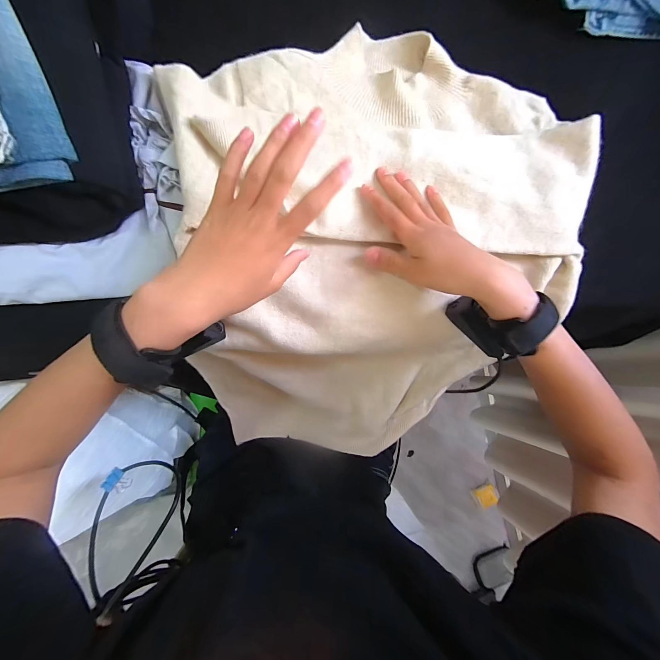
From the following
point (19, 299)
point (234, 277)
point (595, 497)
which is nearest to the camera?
point (234, 277)

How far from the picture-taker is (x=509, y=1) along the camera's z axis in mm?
348

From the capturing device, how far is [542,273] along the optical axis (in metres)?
0.303

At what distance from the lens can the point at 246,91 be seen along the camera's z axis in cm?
29.0

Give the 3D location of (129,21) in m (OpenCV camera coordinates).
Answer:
(-0.187, -0.287, 0.264)

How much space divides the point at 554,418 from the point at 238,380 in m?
0.356

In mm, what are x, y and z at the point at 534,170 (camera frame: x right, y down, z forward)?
(214, -167, 297)

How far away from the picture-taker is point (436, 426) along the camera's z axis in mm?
1067

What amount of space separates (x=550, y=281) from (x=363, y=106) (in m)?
0.275

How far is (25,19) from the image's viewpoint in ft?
0.633

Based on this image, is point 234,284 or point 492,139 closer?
point 234,284

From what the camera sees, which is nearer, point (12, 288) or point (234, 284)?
point (234, 284)

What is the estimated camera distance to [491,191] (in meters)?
0.295

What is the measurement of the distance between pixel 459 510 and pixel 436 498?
86 millimetres

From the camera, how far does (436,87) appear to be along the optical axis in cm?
31.4

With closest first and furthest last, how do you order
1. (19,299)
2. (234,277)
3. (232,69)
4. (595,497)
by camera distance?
(234,277) < (595,497) < (19,299) < (232,69)

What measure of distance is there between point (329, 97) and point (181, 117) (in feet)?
0.500

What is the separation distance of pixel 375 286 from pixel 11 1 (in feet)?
1.081

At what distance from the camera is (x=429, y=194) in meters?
0.300

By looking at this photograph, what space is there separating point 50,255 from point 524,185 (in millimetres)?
463

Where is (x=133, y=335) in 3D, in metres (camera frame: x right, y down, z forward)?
(-0.127, 0.004, 0.184)

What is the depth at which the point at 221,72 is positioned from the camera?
290 mm

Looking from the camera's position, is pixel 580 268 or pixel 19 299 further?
pixel 580 268
